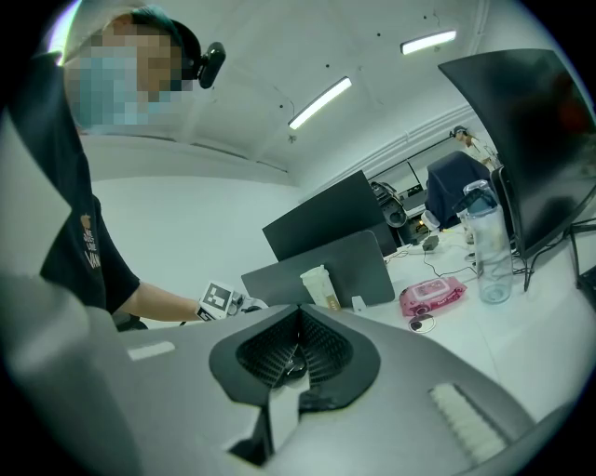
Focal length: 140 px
Which object lies further away from the lens, the spot at (250, 133) or the spot at (182, 265)?
the spot at (250, 133)
Tell me the distance from the viewpoint to the spot at (277, 137). No need to be exact.
2.5 meters
How far off is the spot at (268, 194) from whoever took this picture? No need to be exact.
2.7 meters
Tell me how far into the scene the spot at (338, 131) sits, measured from the camera. No need to be exact.
2.6 meters
Estimate the camera's range to the spot at (253, 131). No need to be exact.
2.3 meters
At what distance from the camera does the spot at (331, 179) appear? No need to be exact.
2.9 meters
